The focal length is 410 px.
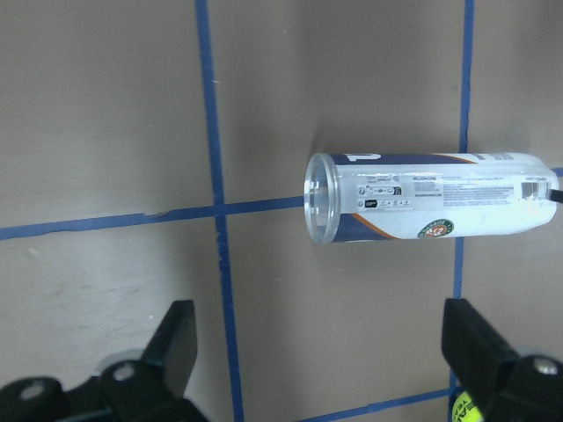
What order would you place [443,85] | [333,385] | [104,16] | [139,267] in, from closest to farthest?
1. [104,16]
2. [139,267]
3. [443,85]
4. [333,385]

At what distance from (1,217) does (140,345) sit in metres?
0.157

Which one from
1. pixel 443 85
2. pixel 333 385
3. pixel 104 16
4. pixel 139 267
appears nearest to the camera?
pixel 104 16

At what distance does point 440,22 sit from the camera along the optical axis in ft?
1.218

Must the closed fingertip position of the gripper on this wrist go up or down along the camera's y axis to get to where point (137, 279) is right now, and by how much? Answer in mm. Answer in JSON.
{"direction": "down", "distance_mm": 22}

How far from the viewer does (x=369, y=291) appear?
1.351 ft

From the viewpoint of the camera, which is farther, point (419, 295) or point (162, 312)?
point (419, 295)

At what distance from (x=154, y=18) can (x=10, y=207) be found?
188 mm

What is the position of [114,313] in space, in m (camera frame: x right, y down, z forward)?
(-0.153, 0.091, 0.362)

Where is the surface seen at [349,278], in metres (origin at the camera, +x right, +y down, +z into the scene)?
(0.060, 0.067, 0.404)

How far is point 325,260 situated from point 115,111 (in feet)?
0.741

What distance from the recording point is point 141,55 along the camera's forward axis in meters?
0.325

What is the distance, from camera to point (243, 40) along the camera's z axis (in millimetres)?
339

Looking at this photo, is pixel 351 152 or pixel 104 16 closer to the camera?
pixel 104 16

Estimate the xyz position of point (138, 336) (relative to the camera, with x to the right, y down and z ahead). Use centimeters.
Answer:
(-13.5, 11.4, 37.0)

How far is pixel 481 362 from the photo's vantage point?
114 millimetres

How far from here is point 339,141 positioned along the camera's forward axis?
0.374 metres

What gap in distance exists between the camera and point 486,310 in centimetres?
44.9

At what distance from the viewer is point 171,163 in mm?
346

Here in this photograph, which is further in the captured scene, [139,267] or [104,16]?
[139,267]

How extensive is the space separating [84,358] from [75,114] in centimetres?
21.1

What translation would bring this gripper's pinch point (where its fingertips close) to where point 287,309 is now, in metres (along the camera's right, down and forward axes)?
(-0.013, 0.058, 0.237)

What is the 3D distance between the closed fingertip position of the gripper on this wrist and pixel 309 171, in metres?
0.220

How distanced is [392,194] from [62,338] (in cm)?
30.6

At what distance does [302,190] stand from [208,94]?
11.6 cm

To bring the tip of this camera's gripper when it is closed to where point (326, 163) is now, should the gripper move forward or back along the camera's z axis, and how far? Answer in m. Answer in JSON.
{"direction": "forward", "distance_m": 0.166}

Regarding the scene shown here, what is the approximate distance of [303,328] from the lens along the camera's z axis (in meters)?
0.404
